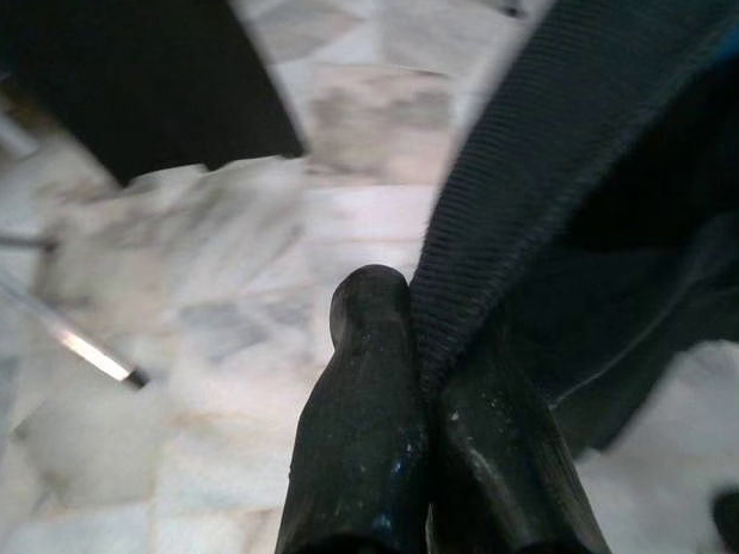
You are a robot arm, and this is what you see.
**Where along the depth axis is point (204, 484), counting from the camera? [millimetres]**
735 millimetres

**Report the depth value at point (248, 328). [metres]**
0.826 metres

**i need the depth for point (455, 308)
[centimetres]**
6.7 centimetres

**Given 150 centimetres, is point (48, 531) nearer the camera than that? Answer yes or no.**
yes

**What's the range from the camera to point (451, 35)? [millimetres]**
1008 millimetres

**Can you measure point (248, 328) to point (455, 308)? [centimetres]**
79.4 centimetres

